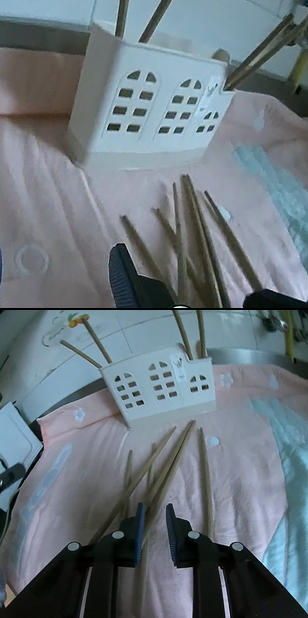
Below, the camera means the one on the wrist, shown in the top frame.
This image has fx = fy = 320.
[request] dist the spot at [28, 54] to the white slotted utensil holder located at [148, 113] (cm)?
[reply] About 15.2 cm
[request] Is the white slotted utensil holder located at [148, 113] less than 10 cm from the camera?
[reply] Nope
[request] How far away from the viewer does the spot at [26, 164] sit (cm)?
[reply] About 30.0 cm
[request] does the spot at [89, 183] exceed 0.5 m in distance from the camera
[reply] Nope
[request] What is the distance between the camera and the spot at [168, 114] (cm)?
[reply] About 34.1 cm
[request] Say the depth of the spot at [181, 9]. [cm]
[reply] About 43.3 cm
